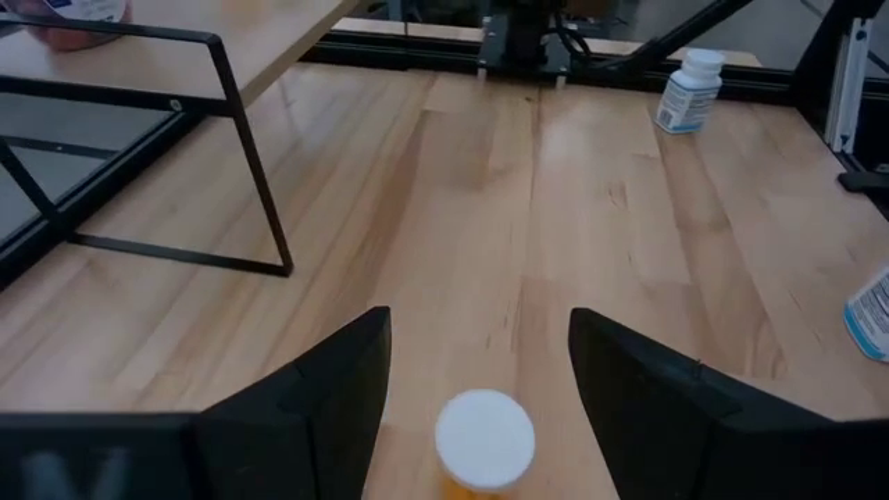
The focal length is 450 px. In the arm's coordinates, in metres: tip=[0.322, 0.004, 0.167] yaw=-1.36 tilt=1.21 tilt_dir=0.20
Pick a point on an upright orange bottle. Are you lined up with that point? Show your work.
Upright orange bottle: at (484, 438)
Spot straight below the gripper: below the picture
Gap right in the picture: about 0.008 m
Gap up in the picture: about 0.028 m
Picture right, in the arm's axes = (cos(yaw), sin(yaw)) = (cos(-1.36), sin(-1.36)) = (0.209, -0.978)
Picture up, in the arm's axes = (-sin(yaw), cos(yaw)) = (0.978, 0.209)
Move = gap right * picture right + gap up * picture up = 0.008 * (0.209, -0.978) + 0.028 * (0.978, 0.209) = (0.029, -0.002) m
Goal = tip + move = (0.322, 0.004) + (0.029, -0.002) = (0.351, 0.002) m
Length of the move = sqrt(0.029^2 + (-0.002)^2) = 0.029 m
Lined up (within 0.02 m)? 0.029 >= 0.02, so no
